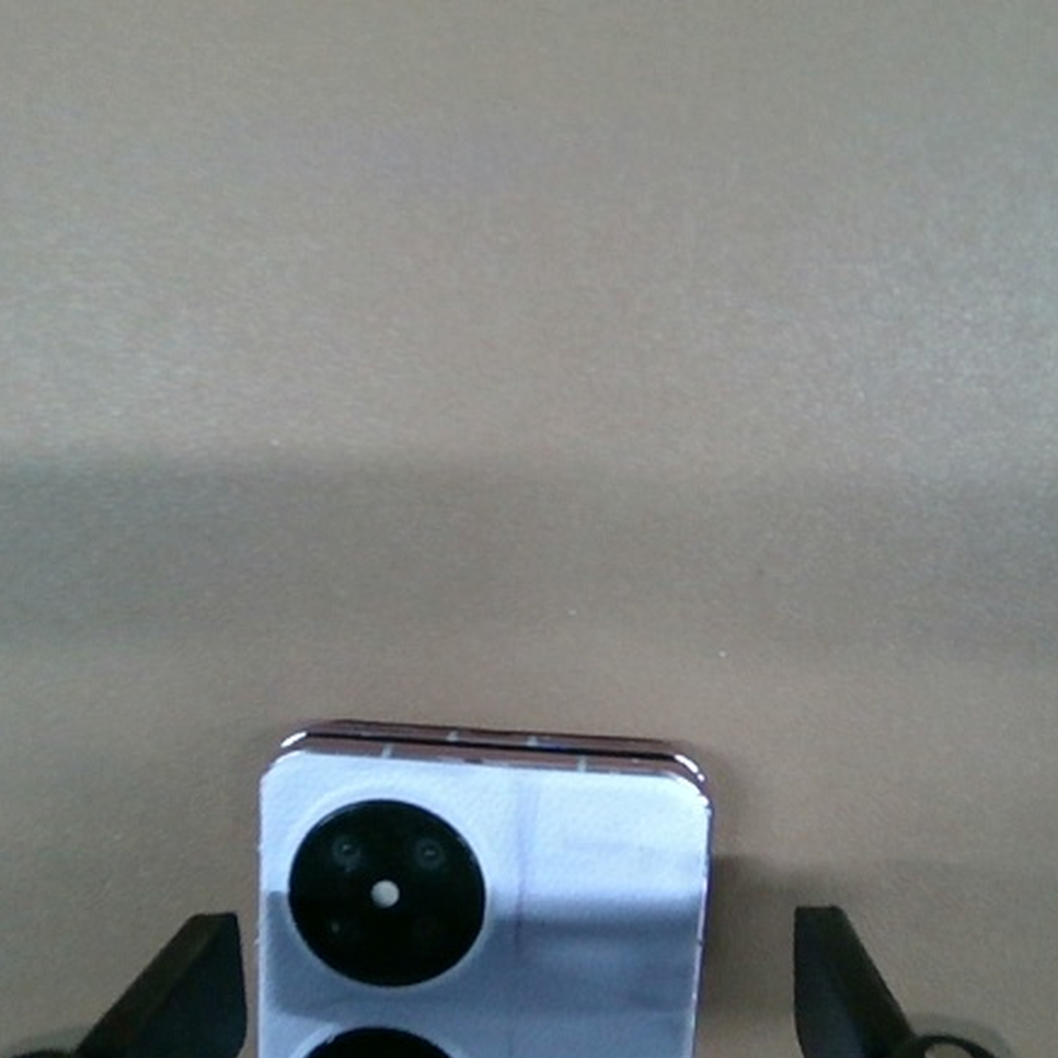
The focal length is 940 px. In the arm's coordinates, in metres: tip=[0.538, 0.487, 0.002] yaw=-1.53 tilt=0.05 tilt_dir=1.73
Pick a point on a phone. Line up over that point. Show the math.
Phone: pixel (483, 897)
Going straight down, the gripper lands at: (520, 925)
Offset right in the picture ~ -0.005 m
Offset up in the picture ~ 0.012 m
Picture right, in the arm's axes = (cos(yaw), sin(yaw)) = (cos(-1.53), sin(-1.53)) = (0.041, -0.999)
Picture up, in the arm's axes = (-sin(yaw), cos(yaw)) = (0.999, 0.041)
Move = offset right * picture right + offset up * picture up = -0.005 * (0.041, -0.999) + 0.012 * (0.999, 0.041) = (0.012, 0.005) m
Target = tip + move = (0.538, 0.487) + (0.012, 0.005) = (0.550, 0.492) m
Length of the move = sqrt(0.012**2 + 0.005**2) = 0.013 m
Lined up before moving (within 0.02 m)? 0.013 < 0.02, so yes
